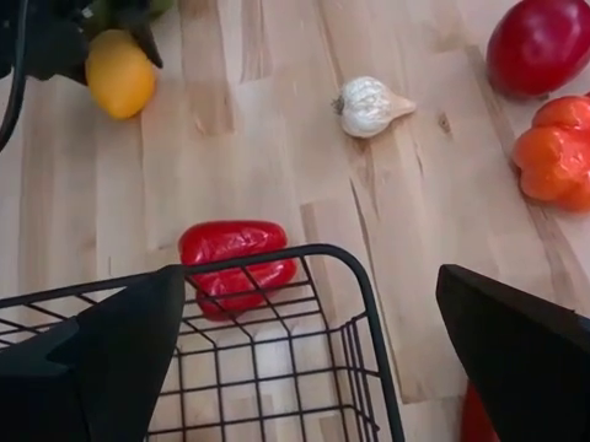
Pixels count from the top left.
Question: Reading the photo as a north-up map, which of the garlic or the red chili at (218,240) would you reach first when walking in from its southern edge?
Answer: The red chili

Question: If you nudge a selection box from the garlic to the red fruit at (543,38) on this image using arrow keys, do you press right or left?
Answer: Right

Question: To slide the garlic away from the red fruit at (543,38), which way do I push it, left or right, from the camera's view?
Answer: Left

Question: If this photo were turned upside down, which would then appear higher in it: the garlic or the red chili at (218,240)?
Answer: The red chili

